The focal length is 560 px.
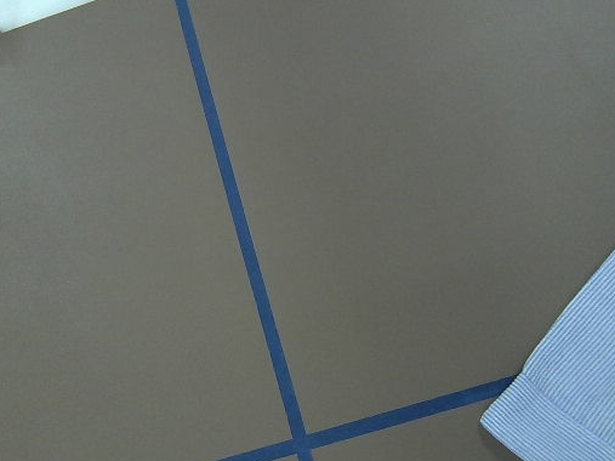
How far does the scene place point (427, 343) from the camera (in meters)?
0.396

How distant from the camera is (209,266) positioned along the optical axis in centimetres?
42.4

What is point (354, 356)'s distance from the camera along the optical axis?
399 millimetres

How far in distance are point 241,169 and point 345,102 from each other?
0.096 m

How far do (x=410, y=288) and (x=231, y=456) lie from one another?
0.173 m

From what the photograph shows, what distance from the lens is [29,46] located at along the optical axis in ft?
1.594

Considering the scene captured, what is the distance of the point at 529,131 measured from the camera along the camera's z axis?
42.5cm

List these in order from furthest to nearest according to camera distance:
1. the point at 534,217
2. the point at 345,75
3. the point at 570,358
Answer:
the point at 345,75, the point at 534,217, the point at 570,358

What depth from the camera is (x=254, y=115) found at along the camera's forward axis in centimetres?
44.9

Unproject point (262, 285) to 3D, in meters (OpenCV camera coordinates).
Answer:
(-0.033, 0.041, 0.417)

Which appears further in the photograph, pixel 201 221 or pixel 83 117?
pixel 83 117

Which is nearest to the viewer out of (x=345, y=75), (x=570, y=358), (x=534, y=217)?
(x=570, y=358)

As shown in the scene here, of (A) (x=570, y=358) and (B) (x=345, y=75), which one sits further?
(B) (x=345, y=75)

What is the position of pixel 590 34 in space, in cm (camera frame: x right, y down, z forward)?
(21.4, -14.8, 43.7)

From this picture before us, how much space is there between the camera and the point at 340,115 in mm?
442

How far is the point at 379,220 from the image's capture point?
420 mm

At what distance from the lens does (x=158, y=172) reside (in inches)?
17.56

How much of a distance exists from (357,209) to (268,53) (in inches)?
5.90

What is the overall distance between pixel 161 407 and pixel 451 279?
0.228m

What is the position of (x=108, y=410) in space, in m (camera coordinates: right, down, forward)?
(-0.146, 0.132, 0.407)

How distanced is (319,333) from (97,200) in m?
0.206

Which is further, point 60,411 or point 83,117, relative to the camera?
point 83,117

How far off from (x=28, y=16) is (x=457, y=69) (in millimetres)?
472
